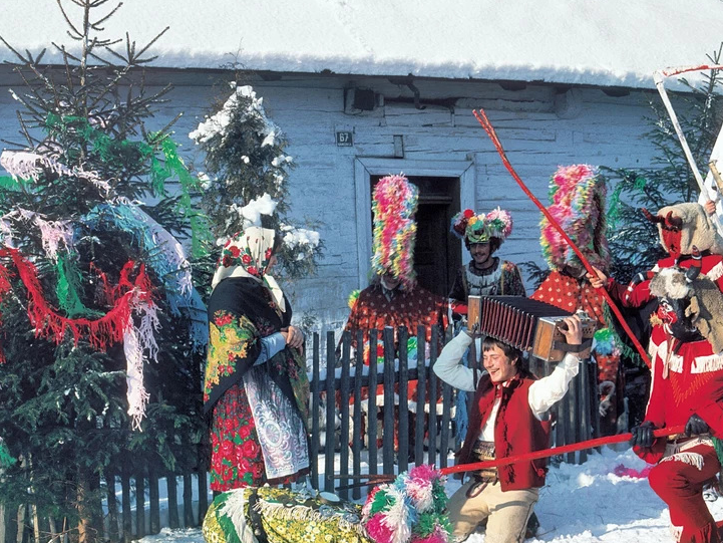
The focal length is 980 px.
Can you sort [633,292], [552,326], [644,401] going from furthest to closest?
[644,401] > [633,292] > [552,326]

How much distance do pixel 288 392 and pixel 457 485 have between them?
180 centimetres

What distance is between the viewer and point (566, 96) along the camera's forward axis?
1027 centimetres

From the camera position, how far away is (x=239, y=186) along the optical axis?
7723 millimetres

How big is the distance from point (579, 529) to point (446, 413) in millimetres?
1261

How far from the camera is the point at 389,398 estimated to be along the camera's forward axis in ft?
20.5

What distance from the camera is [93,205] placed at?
193 inches

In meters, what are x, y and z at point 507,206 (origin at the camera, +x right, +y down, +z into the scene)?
(1.50, -0.67, 10.08)

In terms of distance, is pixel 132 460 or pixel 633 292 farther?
pixel 633 292

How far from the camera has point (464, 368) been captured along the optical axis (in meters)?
5.42

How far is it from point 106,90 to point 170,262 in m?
0.96

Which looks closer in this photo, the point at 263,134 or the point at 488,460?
the point at 488,460

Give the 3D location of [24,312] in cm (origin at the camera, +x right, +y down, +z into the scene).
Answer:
(-166, 20, 477)

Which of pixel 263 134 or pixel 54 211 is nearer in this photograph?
pixel 54 211

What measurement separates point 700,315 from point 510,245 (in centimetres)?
492

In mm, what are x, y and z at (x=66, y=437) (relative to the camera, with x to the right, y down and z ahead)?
(-1440, 808, 4719)

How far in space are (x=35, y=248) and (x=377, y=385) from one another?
247cm

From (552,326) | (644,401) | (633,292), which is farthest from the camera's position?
(644,401)

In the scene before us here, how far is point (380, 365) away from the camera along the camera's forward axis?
6.84 meters

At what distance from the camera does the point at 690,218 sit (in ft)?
18.6

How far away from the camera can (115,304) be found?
15.7 feet

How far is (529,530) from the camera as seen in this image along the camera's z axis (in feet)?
17.9

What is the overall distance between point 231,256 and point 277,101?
4.35 m
